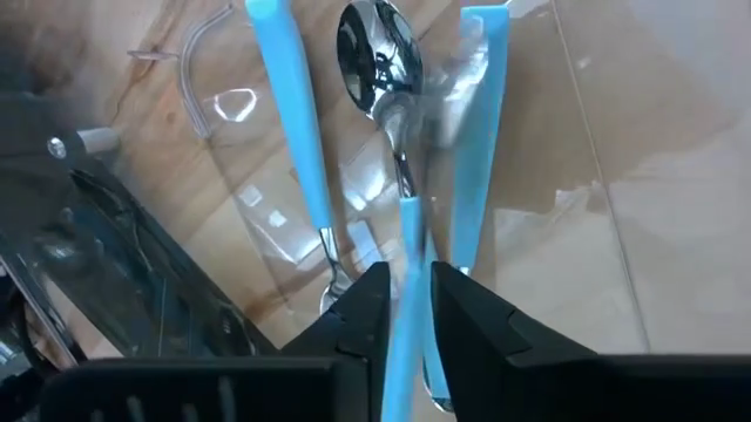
Is the gap between the gripper fingertips and the light-blue-handled silver spoon seen at (387,107) larger than 86 mm, measured in a straight line? Return JSON.
Answer:
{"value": false}
Is the silver bowl seen at (378,50) located right or left of the gripper in the camera view? Return JSON.
Answer:
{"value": "left"}
Will moving the gripper forward by 20 mm undershoot the silver bowl seen at (378,50) at the fingertips? Return JSON.
Answer:
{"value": true}
